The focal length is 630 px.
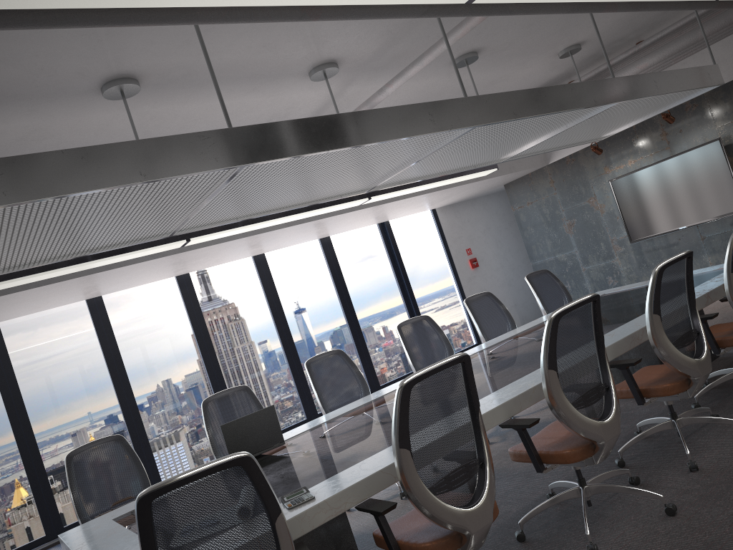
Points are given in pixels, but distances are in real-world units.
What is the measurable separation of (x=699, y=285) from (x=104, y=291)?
244 inches

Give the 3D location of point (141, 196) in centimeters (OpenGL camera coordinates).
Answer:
(-109, 38, -308)

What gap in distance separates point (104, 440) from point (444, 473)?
2.75m

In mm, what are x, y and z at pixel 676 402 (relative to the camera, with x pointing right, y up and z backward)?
(2337, -959, -4793)

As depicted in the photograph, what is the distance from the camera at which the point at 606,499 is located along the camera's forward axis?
11.6 feet

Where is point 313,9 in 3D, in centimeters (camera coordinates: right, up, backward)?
(-24, 121, -289)

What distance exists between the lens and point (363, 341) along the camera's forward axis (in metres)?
9.76

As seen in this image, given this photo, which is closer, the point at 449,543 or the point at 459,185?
the point at 449,543

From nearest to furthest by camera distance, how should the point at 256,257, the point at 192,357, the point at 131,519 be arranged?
the point at 131,519 < the point at 192,357 < the point at 256,257

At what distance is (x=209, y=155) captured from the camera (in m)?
2.97

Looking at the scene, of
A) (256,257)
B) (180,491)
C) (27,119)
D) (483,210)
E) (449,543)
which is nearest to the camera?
(180,491)

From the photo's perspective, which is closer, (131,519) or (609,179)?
(131,519)

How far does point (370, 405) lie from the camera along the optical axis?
15.1 ft

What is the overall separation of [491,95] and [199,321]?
561cm

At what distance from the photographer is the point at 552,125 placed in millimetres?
5049

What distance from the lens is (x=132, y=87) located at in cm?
419

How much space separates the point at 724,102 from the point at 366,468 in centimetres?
707

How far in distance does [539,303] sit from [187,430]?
466 centimetres

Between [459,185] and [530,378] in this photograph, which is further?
[459,185]

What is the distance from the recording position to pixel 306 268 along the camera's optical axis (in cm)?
951

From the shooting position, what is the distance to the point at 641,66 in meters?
6.56

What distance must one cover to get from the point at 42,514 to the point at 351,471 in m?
5.70

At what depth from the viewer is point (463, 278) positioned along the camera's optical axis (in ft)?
36.1
